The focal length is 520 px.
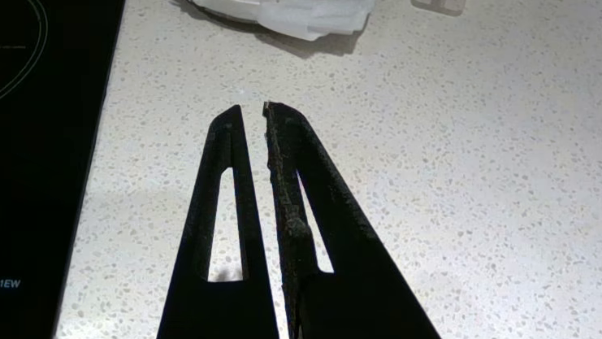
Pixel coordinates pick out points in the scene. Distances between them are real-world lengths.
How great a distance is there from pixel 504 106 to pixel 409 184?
0.355ft

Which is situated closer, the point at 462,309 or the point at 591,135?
the point at 462,309

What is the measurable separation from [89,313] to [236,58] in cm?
22.4

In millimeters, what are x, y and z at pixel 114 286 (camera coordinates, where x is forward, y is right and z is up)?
(309, -114, -71)

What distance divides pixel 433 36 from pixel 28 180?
33.8 cm

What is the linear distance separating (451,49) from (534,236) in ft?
0.54

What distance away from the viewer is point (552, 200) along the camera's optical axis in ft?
1.23

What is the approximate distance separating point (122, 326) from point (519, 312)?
0.756 feet

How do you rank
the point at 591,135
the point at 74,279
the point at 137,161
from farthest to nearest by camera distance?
the point at 591,135, the point at 137,161, the point at 74,279

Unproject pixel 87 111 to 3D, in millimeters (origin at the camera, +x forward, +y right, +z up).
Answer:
(373, -161, 43)

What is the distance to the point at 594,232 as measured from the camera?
36.3 centimetres

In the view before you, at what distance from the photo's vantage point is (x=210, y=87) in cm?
40.0

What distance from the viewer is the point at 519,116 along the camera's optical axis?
0.41 meters

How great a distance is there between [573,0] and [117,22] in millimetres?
401

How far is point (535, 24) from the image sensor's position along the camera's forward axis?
0.47 meters

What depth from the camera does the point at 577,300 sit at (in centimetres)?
33.7

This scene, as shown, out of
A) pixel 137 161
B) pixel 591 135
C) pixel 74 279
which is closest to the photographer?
pixel 74 279

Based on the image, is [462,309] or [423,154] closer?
[462,309]

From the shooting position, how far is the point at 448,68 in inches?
16.99

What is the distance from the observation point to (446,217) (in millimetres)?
359

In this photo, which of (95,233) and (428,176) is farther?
(428,176)

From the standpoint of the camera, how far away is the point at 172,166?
35.8cm

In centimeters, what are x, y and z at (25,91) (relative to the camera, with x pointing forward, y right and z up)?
(37.8, -21.5, 6.0)
